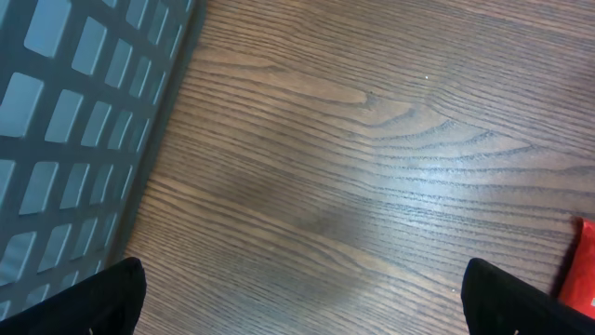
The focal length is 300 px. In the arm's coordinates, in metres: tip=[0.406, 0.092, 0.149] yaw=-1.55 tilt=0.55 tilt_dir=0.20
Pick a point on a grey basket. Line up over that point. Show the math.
Grey basket: pixel (96, 52)
Spot straight below the gripper: (318, 224)
Gap right in the picture ≈ -0.107 m
Gap up in the picture ≈ 0.095 m
Picture right, in the arm's axes = (cos(yaw), sin(yaw)) = (cos(-1.55), sin(-1.55)) = (0.021, -1.000)
Picture up, in the arm's axes = (-sin(yaw), cos(yaw)) = (1.000, 0.021)
Move = gap right × picture right + gap up × picture up = -0.107 × (0.021, -1.000) + 0.095 × (1.000, 0.021) = (0.093, 0.109) m
New position = tip + move = (0.406, 0.092) + (0.093, 0.109) = (0.499, 0.201) m
Distance to move = √(0.093² + 0.109²) = 0.143 m
Lined up to begin with (within 0.02 m)? 0.143 ≥ 0.02, so no
